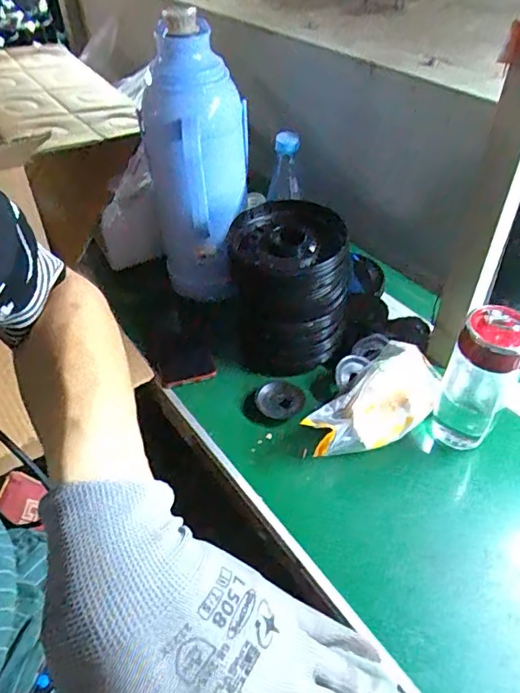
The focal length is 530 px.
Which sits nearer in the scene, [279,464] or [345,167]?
[279,464]

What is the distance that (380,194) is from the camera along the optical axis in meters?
1.024

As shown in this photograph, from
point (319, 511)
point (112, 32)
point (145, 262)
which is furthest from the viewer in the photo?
point (112, 32)

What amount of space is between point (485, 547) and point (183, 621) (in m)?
0.434

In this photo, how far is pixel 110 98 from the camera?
83.9cm

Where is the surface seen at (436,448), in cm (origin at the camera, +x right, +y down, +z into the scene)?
(21.1, 12.2, 62.6)

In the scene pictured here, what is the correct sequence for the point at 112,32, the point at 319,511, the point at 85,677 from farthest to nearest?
1. the point at 112,32
2. the point at 319,511
3. the point at 85,677

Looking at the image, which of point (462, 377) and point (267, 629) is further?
point (462, 377)

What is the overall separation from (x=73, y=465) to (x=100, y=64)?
3.703ft

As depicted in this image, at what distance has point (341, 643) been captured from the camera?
0.809 ft

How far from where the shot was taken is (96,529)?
219 mm

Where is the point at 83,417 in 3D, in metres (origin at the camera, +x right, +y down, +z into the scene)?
(-0.089, 0.035, 0.264)

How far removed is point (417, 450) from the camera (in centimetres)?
62.6

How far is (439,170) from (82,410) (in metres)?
0.783

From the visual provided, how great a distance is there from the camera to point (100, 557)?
0.214 meters

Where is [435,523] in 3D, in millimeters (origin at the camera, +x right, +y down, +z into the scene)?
(187, 188, 559)

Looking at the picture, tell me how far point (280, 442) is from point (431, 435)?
18.4cm

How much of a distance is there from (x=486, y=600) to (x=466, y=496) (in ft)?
0.364

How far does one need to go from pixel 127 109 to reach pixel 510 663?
2.669ft

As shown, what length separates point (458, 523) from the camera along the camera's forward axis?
0.558 meters

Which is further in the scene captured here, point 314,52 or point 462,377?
point 314,52

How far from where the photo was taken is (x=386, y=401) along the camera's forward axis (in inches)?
24.18

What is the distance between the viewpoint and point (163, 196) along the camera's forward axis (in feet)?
2.456
